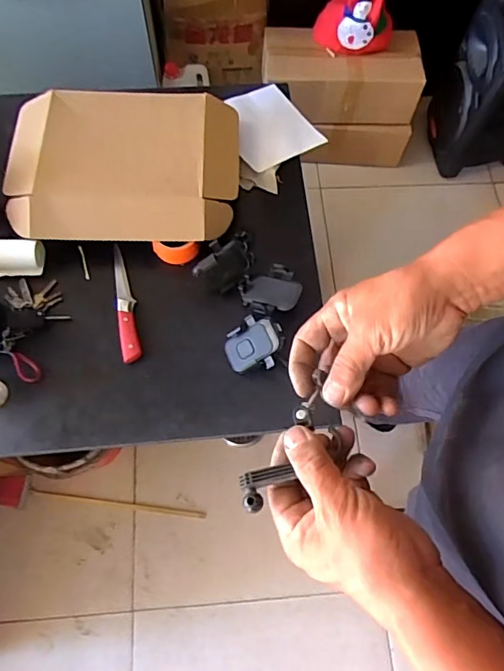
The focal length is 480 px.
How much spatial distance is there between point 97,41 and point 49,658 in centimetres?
151.1

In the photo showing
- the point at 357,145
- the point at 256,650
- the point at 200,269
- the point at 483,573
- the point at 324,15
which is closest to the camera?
the point at 483,573

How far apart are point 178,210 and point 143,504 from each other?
74.6cm

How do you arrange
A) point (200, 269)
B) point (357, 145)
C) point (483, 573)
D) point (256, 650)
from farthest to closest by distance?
point (357, 145) > point (256, 650) > point (200, 269) > point (483, 573)

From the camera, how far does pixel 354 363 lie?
37.0 cm

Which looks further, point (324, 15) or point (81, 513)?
point (324, 15)

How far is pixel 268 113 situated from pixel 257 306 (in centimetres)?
45.9

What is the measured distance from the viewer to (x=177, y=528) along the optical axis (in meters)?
1.20

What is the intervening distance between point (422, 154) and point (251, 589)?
1398mm

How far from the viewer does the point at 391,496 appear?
4.132 ft

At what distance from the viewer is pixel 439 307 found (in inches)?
14.43

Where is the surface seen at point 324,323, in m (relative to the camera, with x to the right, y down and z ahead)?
(0.061, -0.010, 0.406)

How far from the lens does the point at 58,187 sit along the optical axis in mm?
864

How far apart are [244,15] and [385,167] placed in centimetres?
62.1

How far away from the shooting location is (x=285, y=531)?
0.36 meters

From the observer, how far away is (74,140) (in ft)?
2.98

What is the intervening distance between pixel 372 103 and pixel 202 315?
94.1 centimetres

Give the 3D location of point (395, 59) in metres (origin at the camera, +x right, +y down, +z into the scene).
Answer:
(0.406, -0.783, 1.374)

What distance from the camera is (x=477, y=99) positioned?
139.4 centimetres

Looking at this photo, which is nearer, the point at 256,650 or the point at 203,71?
the point at 256,650

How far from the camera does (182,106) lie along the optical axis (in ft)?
3.13

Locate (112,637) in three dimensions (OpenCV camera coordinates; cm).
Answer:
(-32.2, 69.7, 111.7)

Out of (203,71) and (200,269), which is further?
(203,71)
